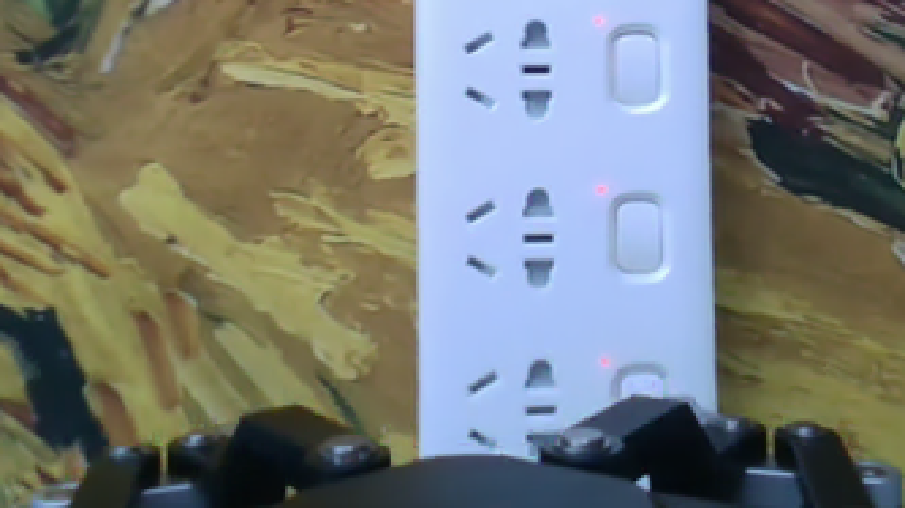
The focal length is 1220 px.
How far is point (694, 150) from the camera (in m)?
0.305
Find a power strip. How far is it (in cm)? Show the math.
Location: (566, 205)
Opposite edges: (419, 112), (707, 109)
Size in the image = sqrt((707 - 419)**2 + (112 - 109)**2) = 288 px
Actual size ~ 7.2 cm
Depth = focal length * actual size / size in the image = 1220 * 7.2 / 288 = 30.5 cm
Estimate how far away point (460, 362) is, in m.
0.303
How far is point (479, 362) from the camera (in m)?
0.303
